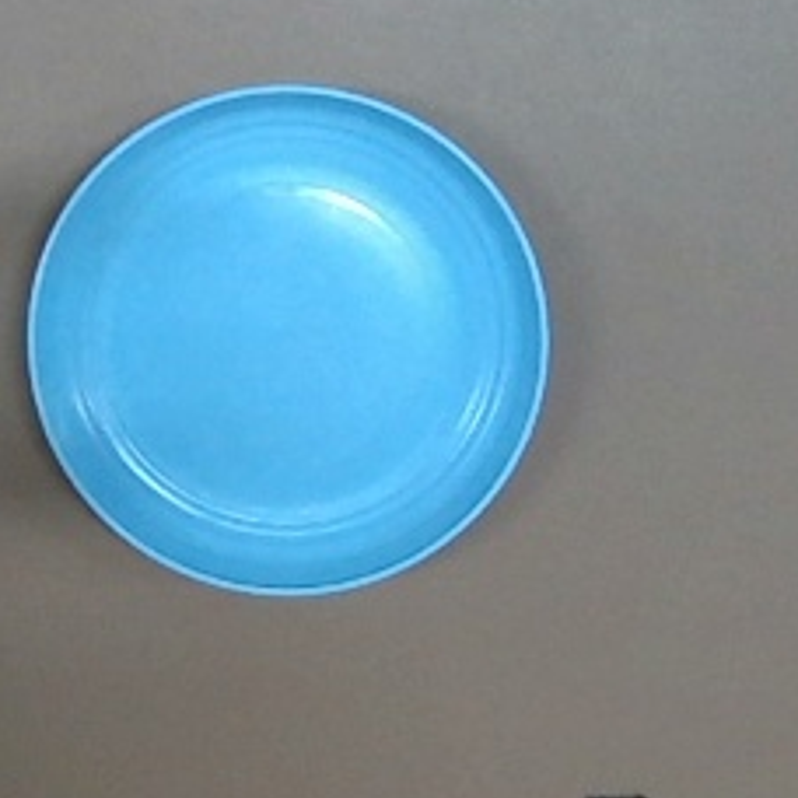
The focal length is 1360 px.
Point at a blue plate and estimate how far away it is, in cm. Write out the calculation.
Location: (288, 313)
Opposite edges: (29, 341), (547, 341)
Apparent span = 547 - 29 = 518 px
Actual span ≈ 19.8 cm
Depth = focal length · actual span / apparent span = 1360 · 19.8 / 518 = 52.0 cm
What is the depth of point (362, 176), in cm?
52.3
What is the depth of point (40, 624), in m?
0.563
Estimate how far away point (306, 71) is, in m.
0.522
